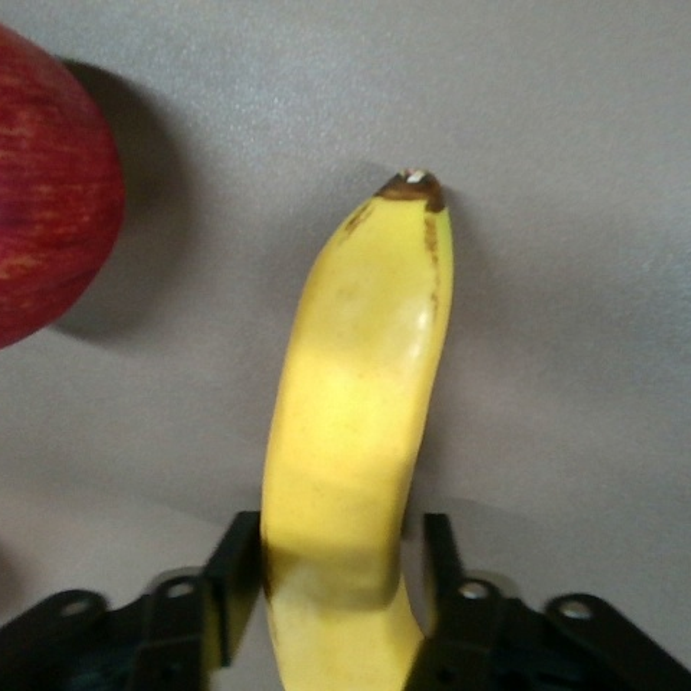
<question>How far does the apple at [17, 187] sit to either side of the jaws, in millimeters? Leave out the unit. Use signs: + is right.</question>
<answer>-55</answer>
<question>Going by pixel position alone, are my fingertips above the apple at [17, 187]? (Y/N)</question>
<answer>N</answer>
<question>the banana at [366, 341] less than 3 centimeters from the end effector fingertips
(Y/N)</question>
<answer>N</answer>
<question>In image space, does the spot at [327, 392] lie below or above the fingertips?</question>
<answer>above</answer>
